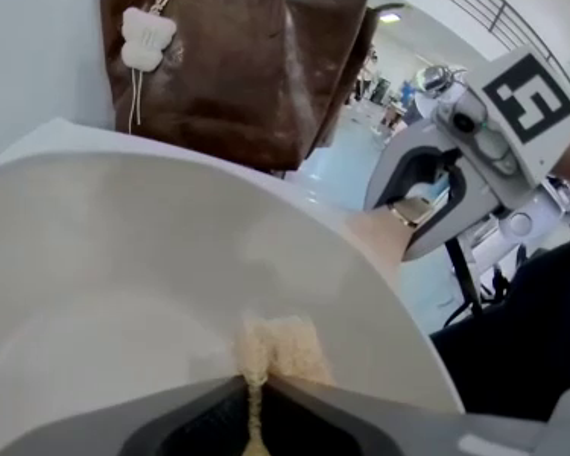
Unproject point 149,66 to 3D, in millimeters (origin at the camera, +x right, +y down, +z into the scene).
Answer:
(-158, -211, 233)

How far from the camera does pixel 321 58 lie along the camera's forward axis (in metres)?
0.279

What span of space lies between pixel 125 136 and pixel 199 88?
0.132m

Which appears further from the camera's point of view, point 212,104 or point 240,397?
point 212,104

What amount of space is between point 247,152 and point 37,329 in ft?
1.087

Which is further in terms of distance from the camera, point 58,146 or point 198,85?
point 198,85

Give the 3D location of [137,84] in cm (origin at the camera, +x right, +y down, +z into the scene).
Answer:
(-19.0, -20.6, 25.6)

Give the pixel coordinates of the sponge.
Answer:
(278, 350)

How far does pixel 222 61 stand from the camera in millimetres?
267

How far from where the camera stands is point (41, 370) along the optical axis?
0.080 metres

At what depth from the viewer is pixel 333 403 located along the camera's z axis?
0.229ft

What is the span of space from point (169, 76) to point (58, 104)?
0.152 meters

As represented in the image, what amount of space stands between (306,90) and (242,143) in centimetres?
11.7

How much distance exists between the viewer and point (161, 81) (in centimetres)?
26.8

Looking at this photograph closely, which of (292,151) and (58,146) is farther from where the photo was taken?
(292,151)

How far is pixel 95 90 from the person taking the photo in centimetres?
25.2

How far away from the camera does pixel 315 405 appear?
7.0cm

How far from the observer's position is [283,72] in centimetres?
27.9
